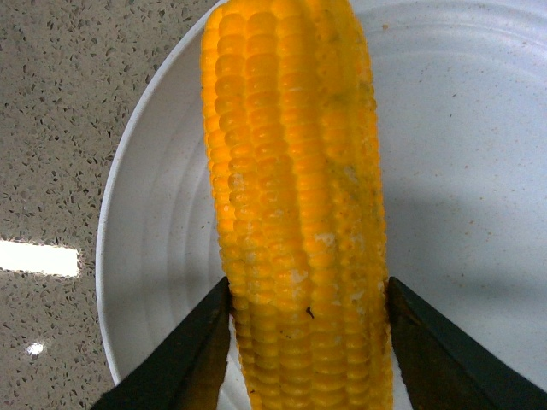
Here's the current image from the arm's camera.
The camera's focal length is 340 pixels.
Relative to the camera, pixel (513,374) sits at a depth of 2.5 inches.
The estimated depth of pixel (142,377) from the camera is 2.5 inches.
The real-world distance between pixel (289,216) and pixel (513,374) is approximately 2.1 inches.
